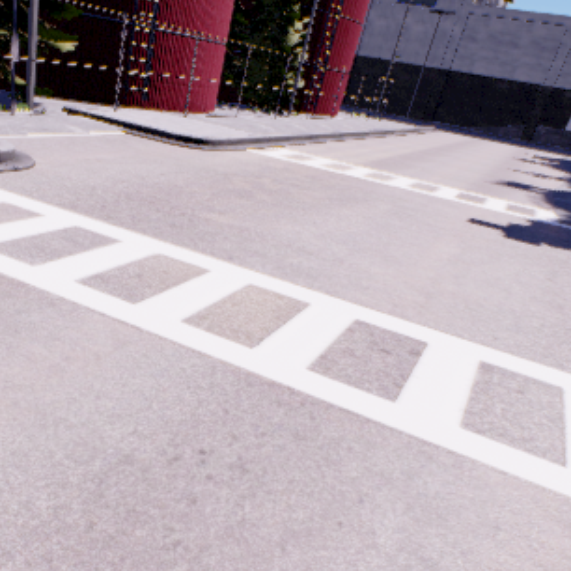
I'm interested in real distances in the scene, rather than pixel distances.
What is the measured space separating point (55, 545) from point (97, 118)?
62.3 feet

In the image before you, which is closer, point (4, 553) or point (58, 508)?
point (4, 553)

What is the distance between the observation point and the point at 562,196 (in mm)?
25726

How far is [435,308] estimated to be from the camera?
8643 mm

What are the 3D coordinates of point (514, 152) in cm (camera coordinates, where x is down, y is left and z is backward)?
(-913, -1618, -5169)

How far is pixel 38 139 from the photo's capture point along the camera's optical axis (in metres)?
15.0

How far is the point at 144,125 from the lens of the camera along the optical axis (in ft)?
63.7

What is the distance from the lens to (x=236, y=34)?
1487 inches

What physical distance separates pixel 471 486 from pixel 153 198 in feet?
27.6

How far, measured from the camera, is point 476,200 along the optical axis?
66.7ft

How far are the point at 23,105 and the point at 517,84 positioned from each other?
6712 cm

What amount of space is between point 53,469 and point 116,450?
483 millimetres

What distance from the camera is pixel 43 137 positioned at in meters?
15.5

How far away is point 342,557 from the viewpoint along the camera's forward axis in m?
3.41

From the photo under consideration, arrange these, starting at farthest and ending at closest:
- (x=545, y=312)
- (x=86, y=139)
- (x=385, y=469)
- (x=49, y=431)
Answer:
(x=86, y=139), (x=545, y=312), (x=385, y=469), (x=49, y=431)

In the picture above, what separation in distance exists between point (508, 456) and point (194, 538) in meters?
3.00

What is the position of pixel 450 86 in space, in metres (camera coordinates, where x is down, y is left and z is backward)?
(-20.96, -17.16, -77.37)

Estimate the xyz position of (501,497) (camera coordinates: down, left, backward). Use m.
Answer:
(1.56, -1.53, -4.51)

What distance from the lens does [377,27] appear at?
74.8 m

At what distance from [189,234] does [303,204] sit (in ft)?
15.9

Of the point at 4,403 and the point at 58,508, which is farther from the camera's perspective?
the point at 4,403

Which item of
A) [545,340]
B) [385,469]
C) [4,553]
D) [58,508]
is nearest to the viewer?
[4,553]

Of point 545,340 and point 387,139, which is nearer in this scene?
point 545,340
